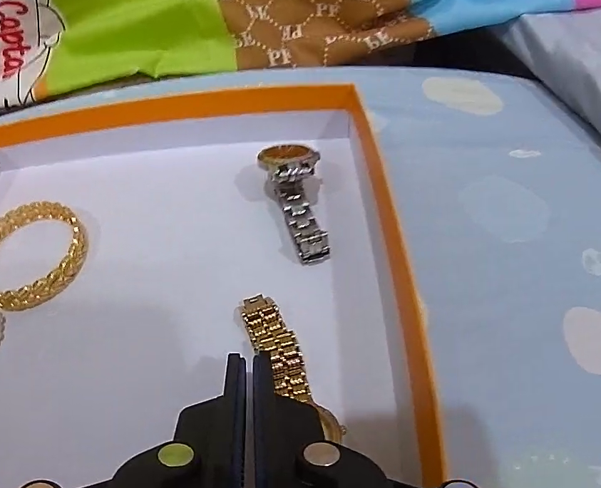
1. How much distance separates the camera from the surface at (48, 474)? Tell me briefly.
It's about 0.109 m away.
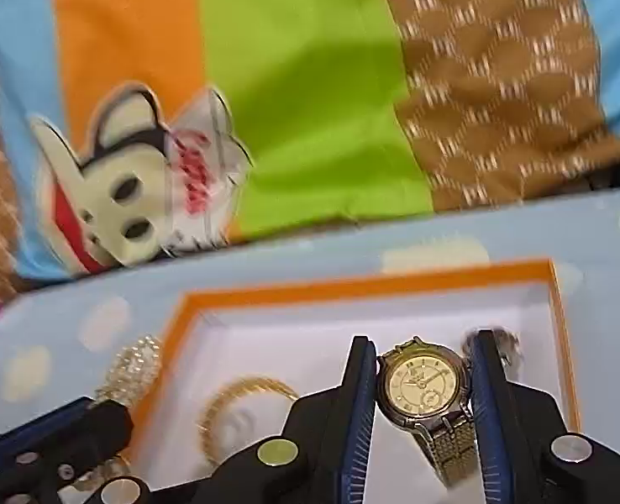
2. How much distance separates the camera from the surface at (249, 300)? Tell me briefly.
It's about 0.296 m away.
